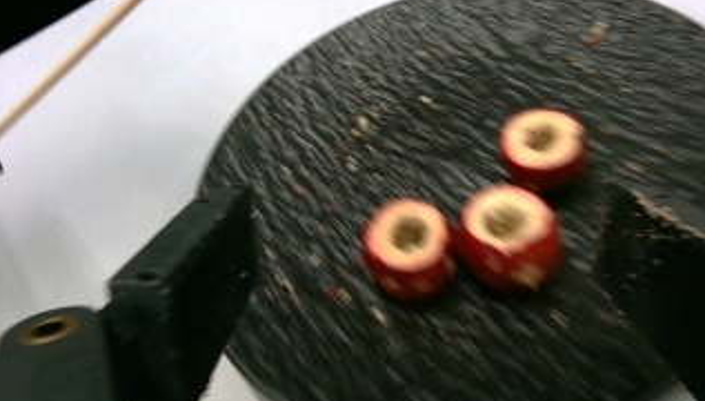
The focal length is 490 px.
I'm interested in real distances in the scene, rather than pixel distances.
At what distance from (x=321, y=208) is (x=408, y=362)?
0.074 meters

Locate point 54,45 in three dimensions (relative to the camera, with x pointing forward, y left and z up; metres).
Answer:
(0.412, 0.243, 0.127)

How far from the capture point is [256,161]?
213 millimetres

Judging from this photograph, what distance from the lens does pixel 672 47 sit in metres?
0.167

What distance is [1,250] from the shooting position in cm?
26.5

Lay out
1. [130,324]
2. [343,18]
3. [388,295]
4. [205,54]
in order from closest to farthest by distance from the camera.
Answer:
[130,324]
[388,295]
[343,18]
[205,54]

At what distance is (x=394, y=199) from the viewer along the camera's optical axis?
7.30 inches

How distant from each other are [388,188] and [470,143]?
37 mm

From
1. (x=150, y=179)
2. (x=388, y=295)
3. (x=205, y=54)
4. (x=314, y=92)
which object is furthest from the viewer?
(x=205, y=54)

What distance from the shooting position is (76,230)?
0.255 metres

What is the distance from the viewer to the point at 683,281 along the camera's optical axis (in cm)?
7.0

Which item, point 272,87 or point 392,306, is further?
point 272,87

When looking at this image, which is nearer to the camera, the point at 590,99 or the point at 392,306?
the point at 392,306

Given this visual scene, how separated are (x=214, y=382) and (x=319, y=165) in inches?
3.57

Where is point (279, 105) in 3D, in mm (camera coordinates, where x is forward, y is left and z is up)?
(229, 34, 44)

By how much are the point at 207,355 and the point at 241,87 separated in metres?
0.231

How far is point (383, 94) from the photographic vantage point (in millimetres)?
221

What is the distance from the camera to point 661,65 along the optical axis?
0.547 feet

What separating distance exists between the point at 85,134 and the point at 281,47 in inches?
5.21

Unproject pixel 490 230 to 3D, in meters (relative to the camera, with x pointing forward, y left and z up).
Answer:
(0.140, -0.041, -0.009)

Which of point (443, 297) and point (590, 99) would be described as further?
point (590, 99)

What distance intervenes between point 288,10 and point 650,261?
299 mm

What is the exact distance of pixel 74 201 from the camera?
271 mm
